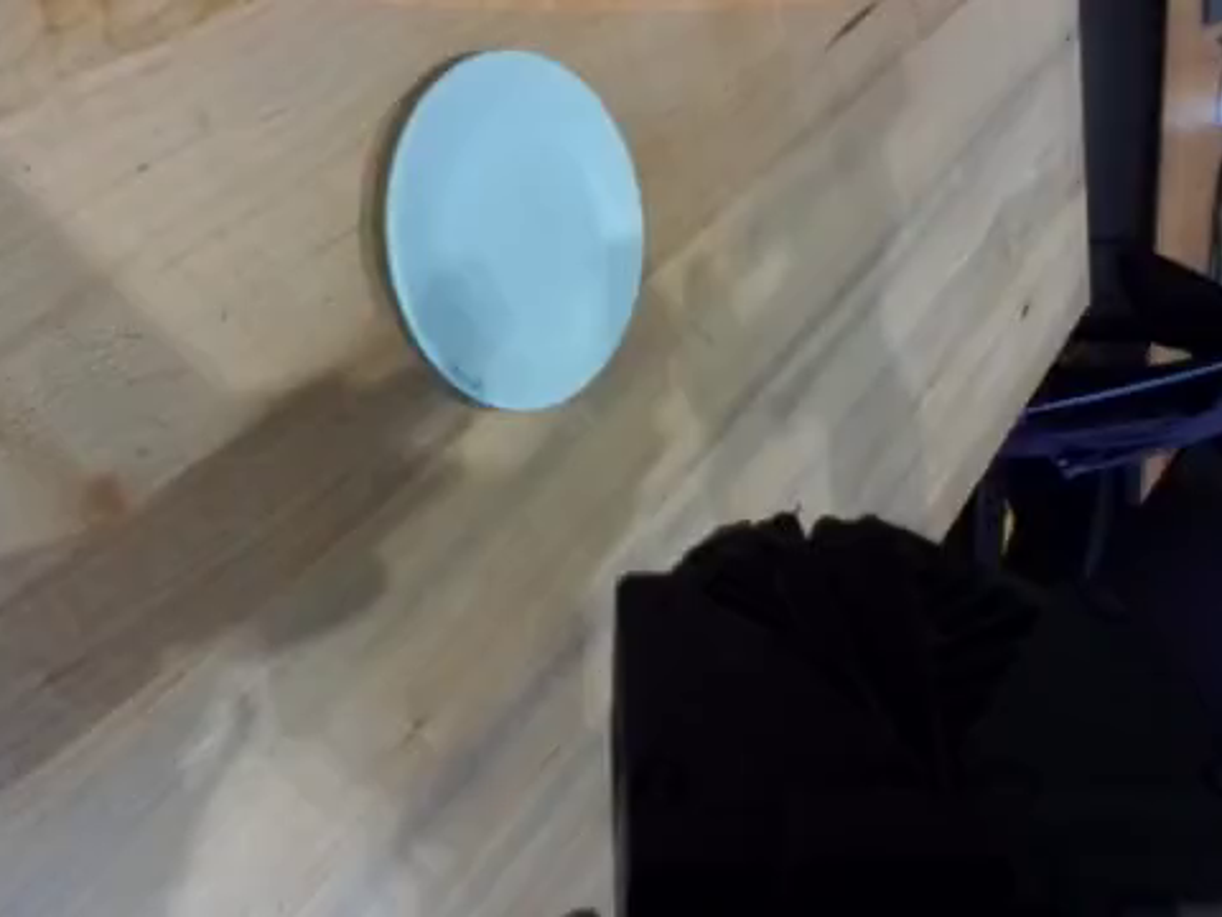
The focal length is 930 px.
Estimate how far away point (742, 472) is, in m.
0.44
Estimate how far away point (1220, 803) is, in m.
0.11
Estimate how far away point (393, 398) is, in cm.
28.3
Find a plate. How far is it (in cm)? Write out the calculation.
Position in the image: (512, 192)
Endpoints: (514, 52), (514, 408)
Size in pixels = 408 - 52 = 356 px
Real size ≈ 11.3 cm
Depth = focal length * real size / size in pixels = 930 * 11.3 / 356 = 29.5 cm
